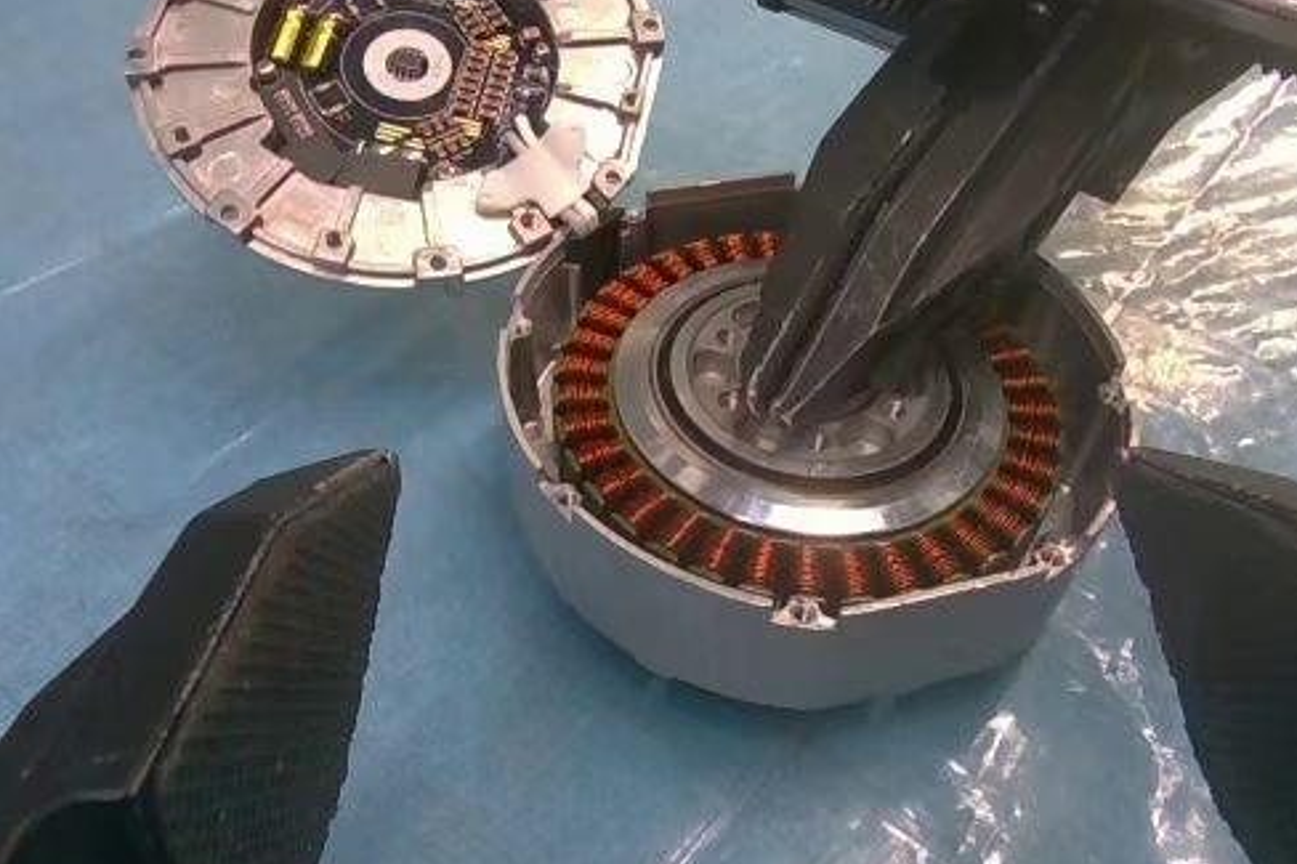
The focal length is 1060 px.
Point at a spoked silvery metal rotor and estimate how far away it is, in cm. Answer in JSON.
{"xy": [397, 57], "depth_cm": 18.4}
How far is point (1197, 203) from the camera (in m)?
0.26
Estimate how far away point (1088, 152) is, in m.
0.14
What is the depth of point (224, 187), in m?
0.17
